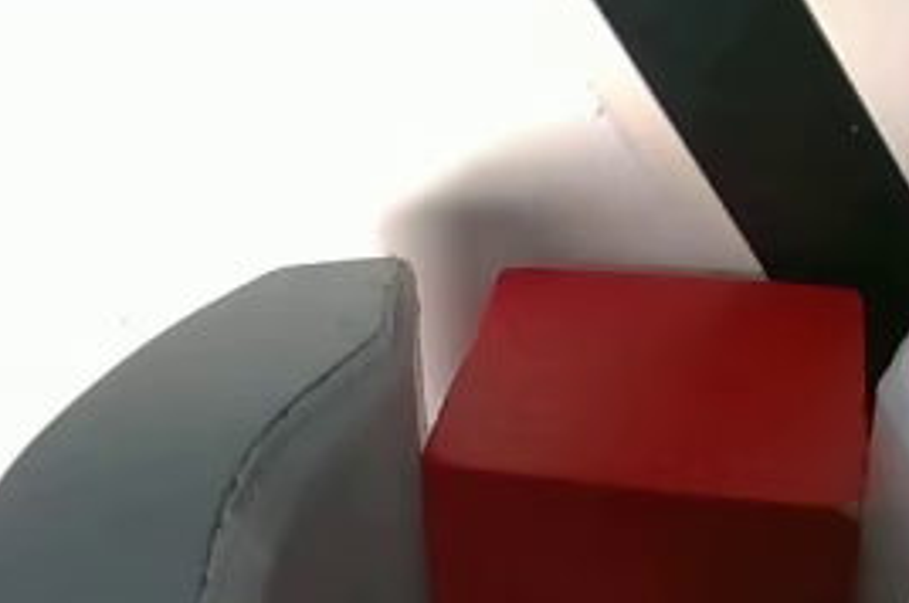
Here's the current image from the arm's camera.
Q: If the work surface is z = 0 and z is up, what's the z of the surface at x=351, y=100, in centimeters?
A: 0.0 cm
